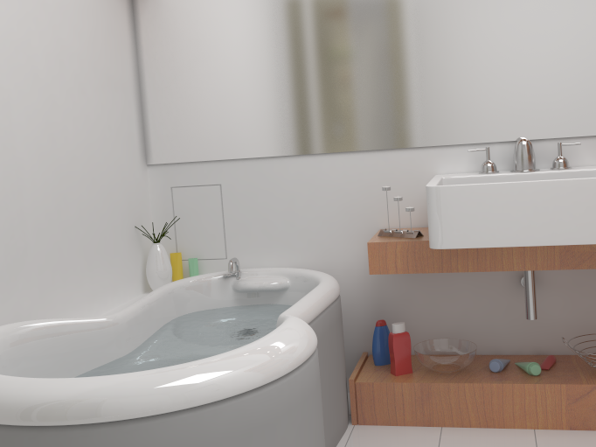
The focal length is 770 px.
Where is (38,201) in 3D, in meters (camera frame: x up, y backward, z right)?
(0.08, -2.65, -0.89)

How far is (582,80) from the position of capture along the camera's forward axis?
299 cm

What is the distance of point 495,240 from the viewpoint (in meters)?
2.62

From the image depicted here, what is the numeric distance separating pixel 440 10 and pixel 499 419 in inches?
62.7

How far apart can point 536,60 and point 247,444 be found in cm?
200

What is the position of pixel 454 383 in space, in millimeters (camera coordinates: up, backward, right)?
(-594, -2919, 584)

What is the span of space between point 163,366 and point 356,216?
1.15m

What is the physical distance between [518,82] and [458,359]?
1108 mm

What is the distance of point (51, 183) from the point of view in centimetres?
273

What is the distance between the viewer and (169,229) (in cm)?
350

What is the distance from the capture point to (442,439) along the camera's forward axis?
9.32 feet

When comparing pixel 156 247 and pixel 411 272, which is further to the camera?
pixel 156 247

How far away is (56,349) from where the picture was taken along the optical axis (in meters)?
2.41

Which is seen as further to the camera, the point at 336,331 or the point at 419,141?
the point at 419,141

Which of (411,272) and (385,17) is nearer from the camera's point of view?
(411,272)

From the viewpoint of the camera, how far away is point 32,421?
1626 millimetres

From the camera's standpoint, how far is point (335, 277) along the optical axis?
3347 millimetres

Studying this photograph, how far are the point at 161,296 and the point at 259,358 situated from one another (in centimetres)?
130

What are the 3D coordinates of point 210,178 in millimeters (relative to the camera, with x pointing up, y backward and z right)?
(202, -3423, -389)

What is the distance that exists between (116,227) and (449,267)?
1.35m

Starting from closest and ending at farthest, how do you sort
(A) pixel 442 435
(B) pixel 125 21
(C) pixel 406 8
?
(A) pixel 442 435 < (C) pixel 406 8 < (B) pixel 125 21

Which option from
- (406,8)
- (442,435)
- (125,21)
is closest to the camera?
(442,435)

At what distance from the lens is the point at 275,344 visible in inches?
73.7
